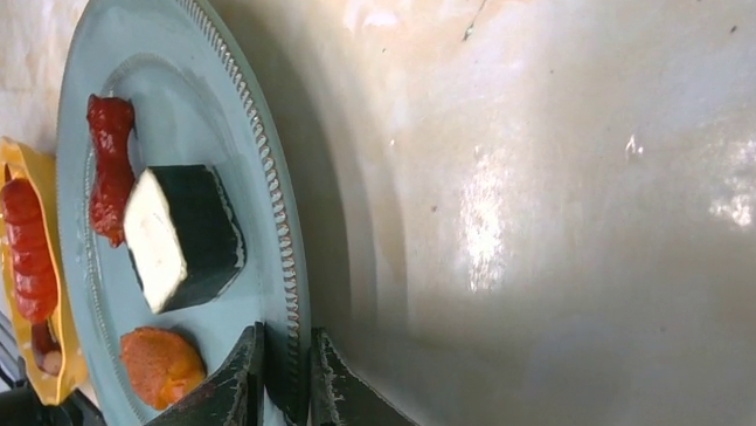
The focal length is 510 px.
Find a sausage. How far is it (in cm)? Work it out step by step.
Pixel: (110, 110)
Edge pixels: (110, 97), (112, 246)
Span in the image = √((112 − 110)² + (246 − 97)²) = 149 px
Physical span ≈ 6.1 cm
Distance = focal length × physical span ÷ span in the image = 510 × 6.1 ÷ 149 = 20.9 cm
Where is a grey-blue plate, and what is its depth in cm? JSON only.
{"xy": [154, 55], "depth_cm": 18.3}
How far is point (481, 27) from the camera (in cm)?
10.1
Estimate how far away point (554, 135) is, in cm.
9.3
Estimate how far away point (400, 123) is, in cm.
12.0
